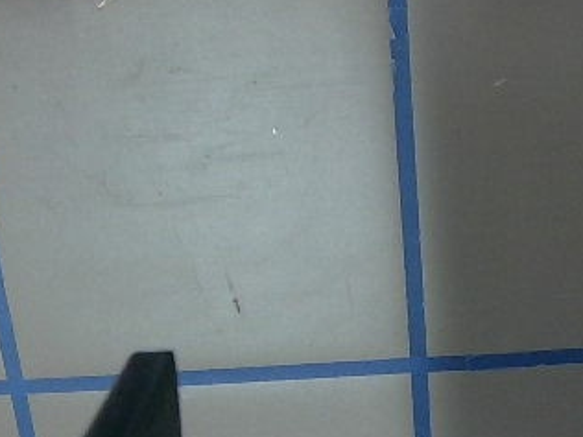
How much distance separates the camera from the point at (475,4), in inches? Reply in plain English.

From the lens, the point at (475,4) is about 16.7 in away.

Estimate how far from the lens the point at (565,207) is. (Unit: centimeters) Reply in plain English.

In this image, the depth of the point at (565,207) is roughly 45.6 cm.

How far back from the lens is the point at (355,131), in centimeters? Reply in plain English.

The point at (355,131) appears at a camera distance of 45.5 cm.

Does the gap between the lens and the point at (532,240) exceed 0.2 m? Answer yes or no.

Yes

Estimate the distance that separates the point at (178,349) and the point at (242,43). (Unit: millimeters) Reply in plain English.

The point at (178,349) and the point at (242,43) are 183 mm apart.

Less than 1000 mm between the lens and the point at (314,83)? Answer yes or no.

Yes

